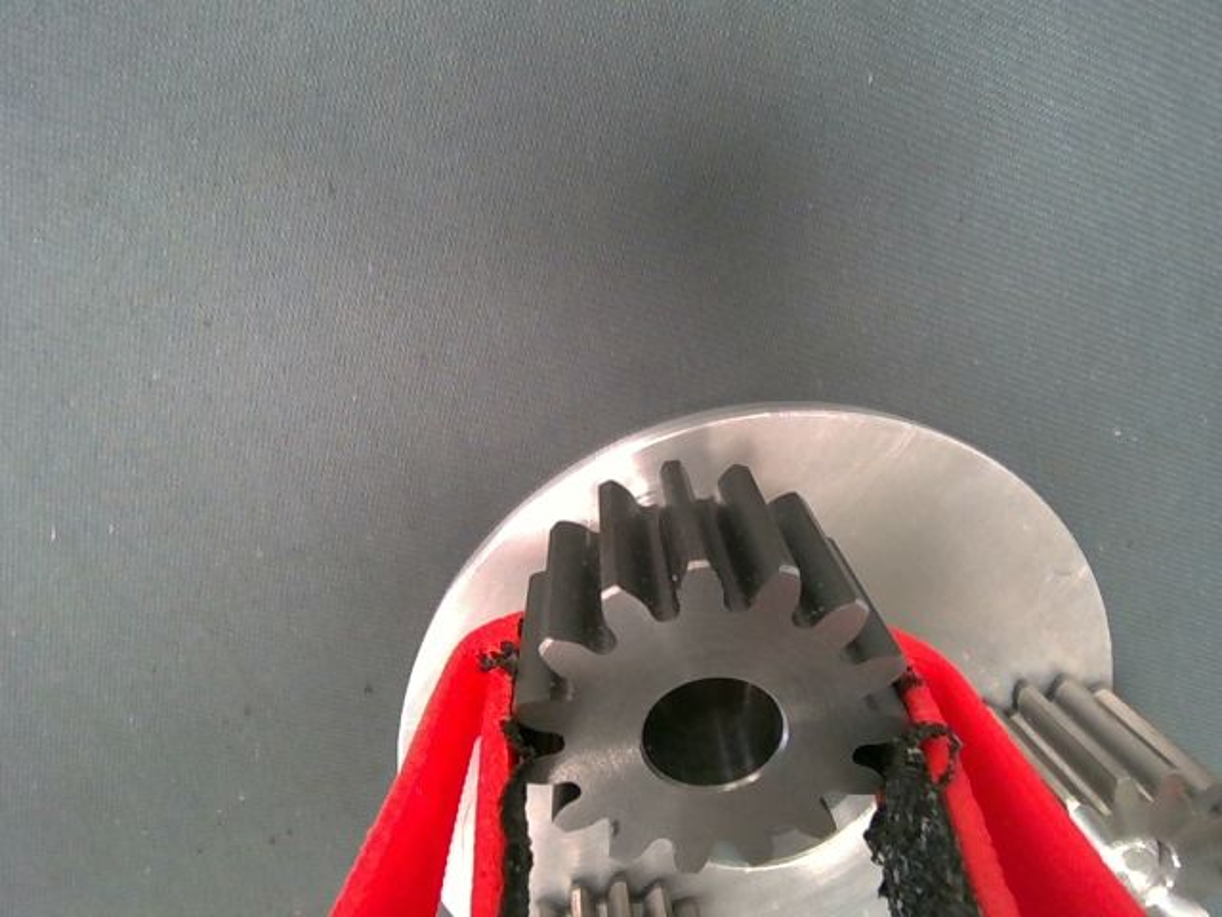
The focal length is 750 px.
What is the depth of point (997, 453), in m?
0.134
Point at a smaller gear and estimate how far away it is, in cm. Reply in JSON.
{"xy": [632, 661], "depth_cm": 7.6}
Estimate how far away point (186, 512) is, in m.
0.122
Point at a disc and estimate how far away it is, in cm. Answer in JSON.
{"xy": [915, 478], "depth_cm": 12.6}
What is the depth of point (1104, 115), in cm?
11.8
